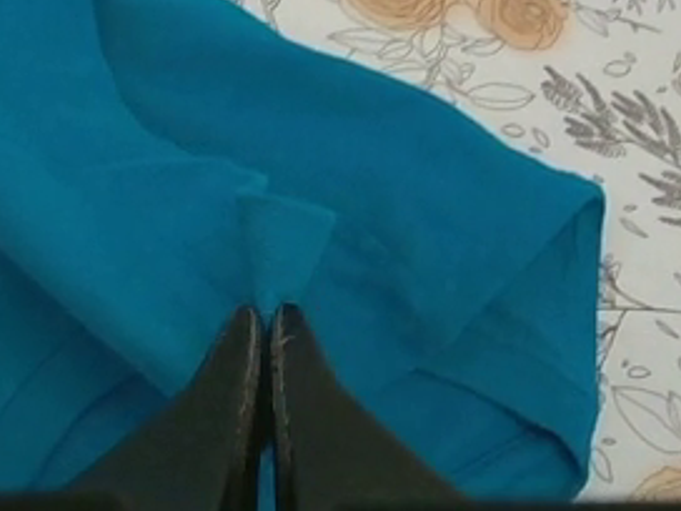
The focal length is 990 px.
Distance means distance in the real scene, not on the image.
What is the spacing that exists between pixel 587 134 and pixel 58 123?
0.511 feet

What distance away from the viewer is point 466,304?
0.839 ft

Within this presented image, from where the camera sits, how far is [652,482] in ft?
0.92

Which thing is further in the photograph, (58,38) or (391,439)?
(58,38)

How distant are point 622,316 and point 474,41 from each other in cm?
9.2

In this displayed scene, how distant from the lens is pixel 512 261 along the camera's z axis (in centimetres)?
25.8

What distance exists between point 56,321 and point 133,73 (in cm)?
6.9

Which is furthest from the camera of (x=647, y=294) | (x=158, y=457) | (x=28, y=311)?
(x=647, y=294)

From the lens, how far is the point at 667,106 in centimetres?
30.8

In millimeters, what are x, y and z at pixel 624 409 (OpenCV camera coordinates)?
(79, 43, 283)

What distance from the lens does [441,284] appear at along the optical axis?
10.10 inches

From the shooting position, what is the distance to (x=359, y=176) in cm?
26.3

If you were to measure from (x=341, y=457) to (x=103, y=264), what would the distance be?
0.15 meters

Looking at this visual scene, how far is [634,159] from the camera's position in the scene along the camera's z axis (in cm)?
30.1

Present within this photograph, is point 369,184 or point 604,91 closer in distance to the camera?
point 369,184

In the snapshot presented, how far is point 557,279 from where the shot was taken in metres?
0.27

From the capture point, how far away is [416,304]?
25.6cm

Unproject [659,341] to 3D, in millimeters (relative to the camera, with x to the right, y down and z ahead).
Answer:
(91, 24, 290)

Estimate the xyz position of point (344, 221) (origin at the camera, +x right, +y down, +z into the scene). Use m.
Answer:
(0.001, -0.009, 0.259)

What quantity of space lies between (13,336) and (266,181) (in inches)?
2.94

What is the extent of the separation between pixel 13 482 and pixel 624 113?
0.670ft

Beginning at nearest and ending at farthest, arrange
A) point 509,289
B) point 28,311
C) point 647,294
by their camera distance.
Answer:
1. point 28,311
2. point 509,289
3. point 647,294

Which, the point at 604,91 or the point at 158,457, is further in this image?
the point at 604,91
